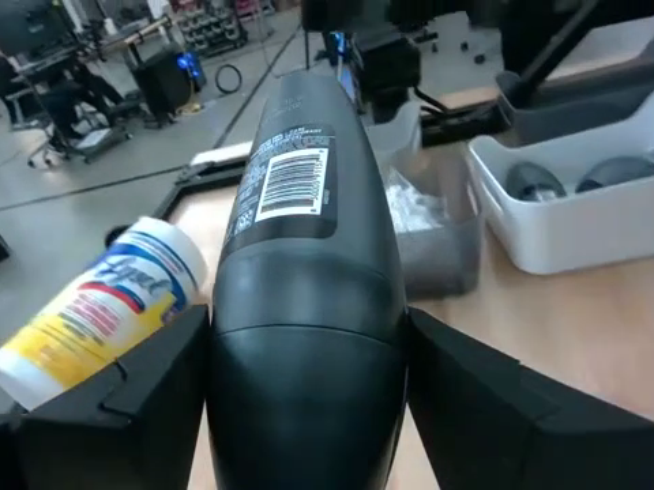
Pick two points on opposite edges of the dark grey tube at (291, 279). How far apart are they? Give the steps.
True size ≈ 4.2 cm
Opposite edges: (215, 279), (402, 279)
Size in the image = 402 - 215 = 187 px
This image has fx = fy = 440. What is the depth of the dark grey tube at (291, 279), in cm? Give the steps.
Depth = focal length * true size / size in the image = 440 * 4.2 / 187 = 9.9 cm
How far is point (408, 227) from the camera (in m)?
0.39
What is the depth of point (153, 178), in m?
3.24
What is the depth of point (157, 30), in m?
4.62
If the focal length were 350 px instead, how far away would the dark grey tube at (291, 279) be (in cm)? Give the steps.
Depth = focal length * true size / size in the image = 350 * 4.2 / 187 = 7.9 cm
